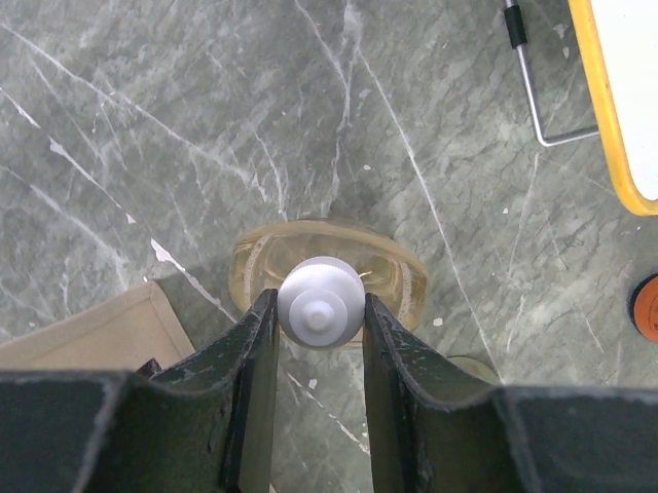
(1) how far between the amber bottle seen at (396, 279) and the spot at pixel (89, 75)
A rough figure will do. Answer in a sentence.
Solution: The distance separating the amber bottle seen at (396, 279) and the spot at pixel (89, 75) is roughly 31cm.
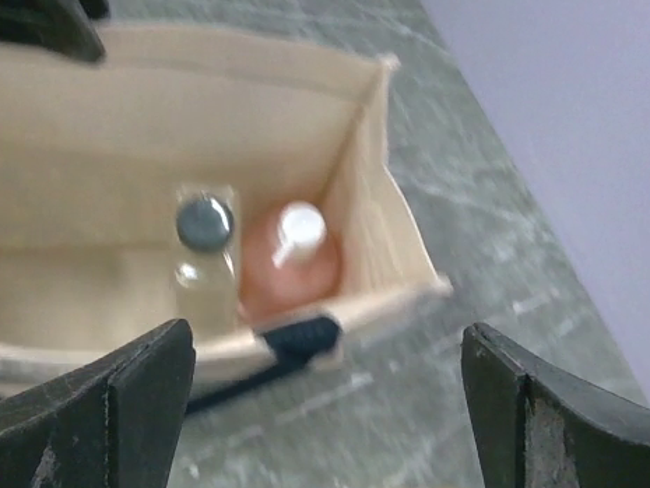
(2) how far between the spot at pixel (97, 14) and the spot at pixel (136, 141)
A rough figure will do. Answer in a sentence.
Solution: The distance separating the spot at pixel (97, 14) and the spot at pixel (136, 141) is roughly 10cm.
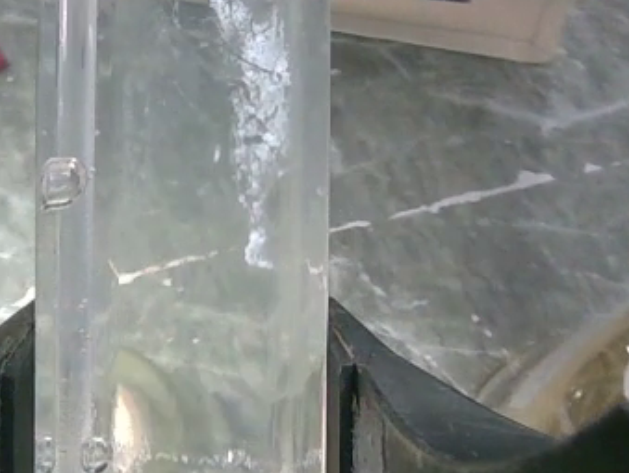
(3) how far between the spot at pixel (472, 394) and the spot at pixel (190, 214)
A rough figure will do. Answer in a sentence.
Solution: The distance separating the spot at pixel (472, 394) and the spot at pixel (190, 214) is roughly 33cm.
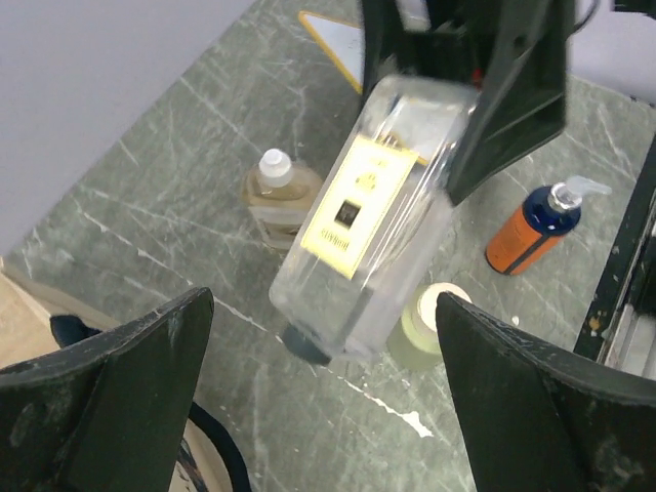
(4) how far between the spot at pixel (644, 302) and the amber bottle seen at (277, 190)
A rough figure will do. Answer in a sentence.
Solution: The distance separating the spot at pixel (644, 302) and the amber bottle seen at (277, 190) is roughly 48cm.
